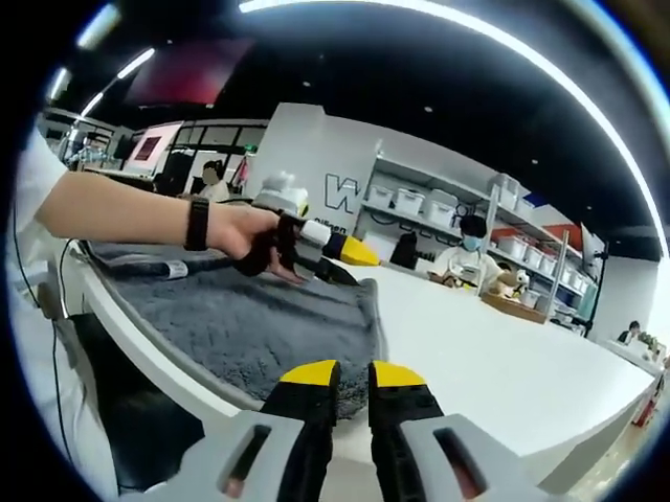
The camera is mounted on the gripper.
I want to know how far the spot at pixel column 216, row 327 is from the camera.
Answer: Close to 150 millimetres.
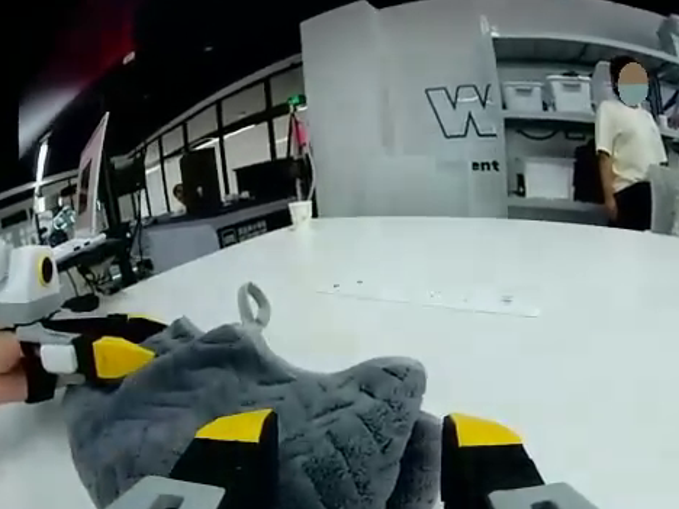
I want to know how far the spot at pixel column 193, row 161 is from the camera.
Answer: Close to 2436 millimetres.
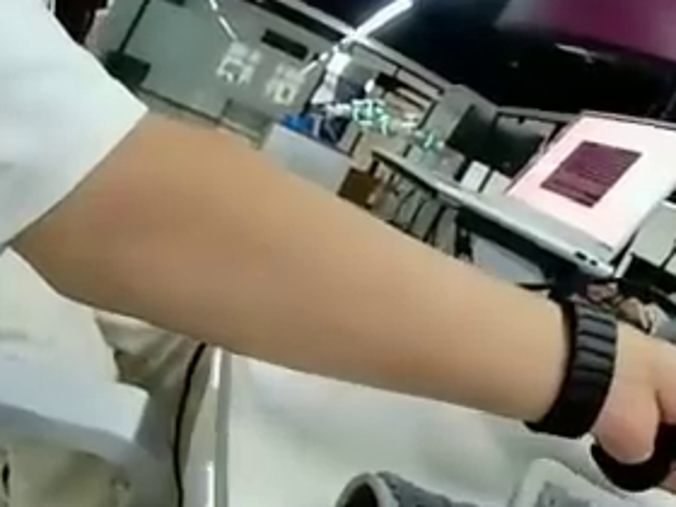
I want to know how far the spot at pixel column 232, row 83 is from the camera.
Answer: Close to 5881 millimetres.
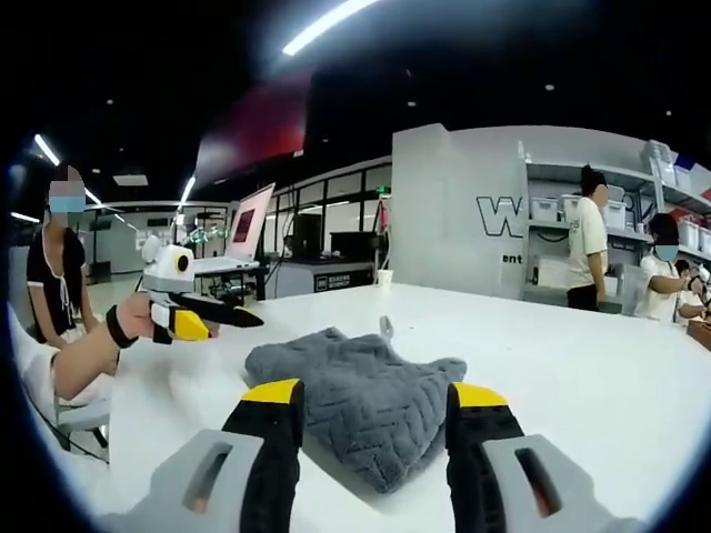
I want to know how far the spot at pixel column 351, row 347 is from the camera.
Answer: Close to 279 millimetres.
